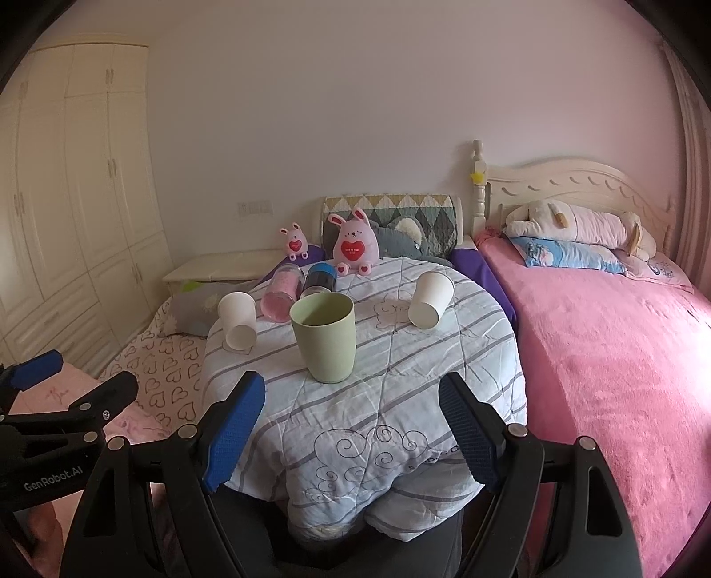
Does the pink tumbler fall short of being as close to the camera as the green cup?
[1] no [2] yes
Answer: [2] yes
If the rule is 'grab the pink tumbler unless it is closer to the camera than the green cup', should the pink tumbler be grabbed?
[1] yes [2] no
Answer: [1] yes
